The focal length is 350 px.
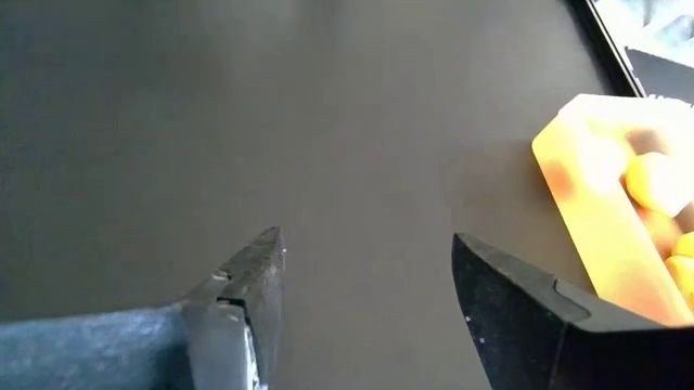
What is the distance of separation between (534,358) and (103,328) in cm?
6.9

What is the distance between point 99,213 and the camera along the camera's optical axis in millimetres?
231

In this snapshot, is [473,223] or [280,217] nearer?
[280,217]

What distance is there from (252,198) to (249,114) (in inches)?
3.08

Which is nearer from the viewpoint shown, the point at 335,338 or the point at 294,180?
the point at 335,338

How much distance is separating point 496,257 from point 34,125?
0.309m

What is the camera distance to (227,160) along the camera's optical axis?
274 millimetres

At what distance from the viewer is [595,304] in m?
0.063

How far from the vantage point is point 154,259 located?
230 millimetres

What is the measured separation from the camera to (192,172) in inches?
10.33

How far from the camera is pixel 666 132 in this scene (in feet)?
1.404

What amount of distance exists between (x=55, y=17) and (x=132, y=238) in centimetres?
21.1

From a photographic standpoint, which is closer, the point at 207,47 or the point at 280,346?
the point at 280,346

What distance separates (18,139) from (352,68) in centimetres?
27.6

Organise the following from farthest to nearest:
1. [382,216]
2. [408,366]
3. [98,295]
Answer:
1. [382,216]
2. [408,366]
3. [98,295]

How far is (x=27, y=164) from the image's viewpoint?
23.2 centimetres

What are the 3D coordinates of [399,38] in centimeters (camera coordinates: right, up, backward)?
(6.0, 18.3, -40.9)

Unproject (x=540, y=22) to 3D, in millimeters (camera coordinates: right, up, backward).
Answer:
(290, 261, -526)

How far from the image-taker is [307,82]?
33.3cm

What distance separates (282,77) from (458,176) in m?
0.190

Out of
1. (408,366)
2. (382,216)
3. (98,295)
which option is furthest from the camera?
(382,216)

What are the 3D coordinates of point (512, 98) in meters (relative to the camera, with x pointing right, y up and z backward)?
(0.199, 0.118, -0.424)

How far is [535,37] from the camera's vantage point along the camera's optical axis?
504 millimetres
